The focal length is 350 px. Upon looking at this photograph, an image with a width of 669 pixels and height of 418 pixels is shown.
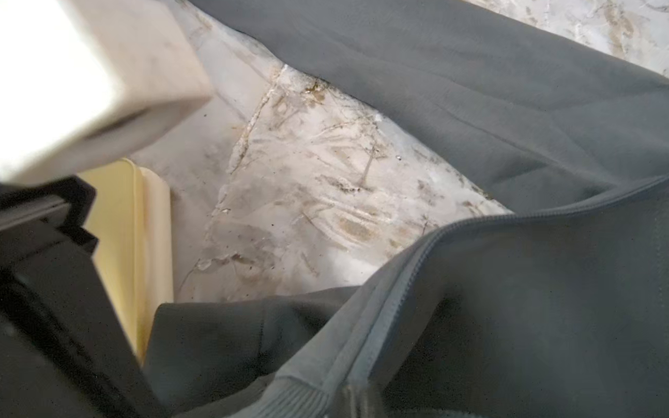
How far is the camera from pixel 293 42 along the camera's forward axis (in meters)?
0.295

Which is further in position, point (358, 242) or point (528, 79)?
point (528, 79)

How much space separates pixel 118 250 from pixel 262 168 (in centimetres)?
9.8

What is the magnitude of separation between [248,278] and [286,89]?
0.472 ft

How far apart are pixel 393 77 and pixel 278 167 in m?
0.110

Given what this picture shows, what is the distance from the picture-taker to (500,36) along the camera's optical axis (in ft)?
0.918

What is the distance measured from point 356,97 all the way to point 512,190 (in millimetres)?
131

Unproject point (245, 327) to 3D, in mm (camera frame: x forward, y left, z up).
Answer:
(184, 45, -57)

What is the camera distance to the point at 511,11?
297mm

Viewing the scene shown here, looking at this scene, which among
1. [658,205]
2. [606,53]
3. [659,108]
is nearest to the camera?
[658,205]

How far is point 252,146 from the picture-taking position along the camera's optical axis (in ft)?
0.861

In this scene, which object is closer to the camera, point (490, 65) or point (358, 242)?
point (358, 242)

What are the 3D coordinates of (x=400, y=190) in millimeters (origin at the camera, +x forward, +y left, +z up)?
(237, -47, 12)

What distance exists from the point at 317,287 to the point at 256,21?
0.227 m

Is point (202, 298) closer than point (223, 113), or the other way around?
point (202, 298)

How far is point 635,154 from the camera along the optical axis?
215mm

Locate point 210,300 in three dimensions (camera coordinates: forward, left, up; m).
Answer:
(0.220, 0.075, -0.052)

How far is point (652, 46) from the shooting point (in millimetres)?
269

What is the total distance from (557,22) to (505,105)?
0.363 feet

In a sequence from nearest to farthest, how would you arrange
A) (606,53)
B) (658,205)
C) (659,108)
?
(658,205) < (659,108) < (606,53)

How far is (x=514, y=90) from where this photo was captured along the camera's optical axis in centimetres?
25.7

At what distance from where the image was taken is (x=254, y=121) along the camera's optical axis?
27.1 centimetres

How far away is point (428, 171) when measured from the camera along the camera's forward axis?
9.47 inches
